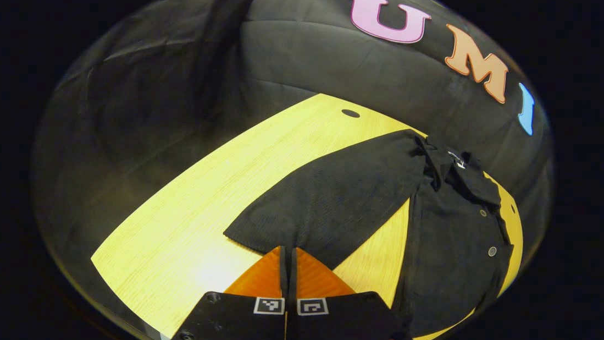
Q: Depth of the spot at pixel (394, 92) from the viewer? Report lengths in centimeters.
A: Around 50 centimeters.
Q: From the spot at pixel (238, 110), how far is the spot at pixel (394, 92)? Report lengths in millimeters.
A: ~647 millimeters
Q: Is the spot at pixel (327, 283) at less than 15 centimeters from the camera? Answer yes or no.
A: Yes
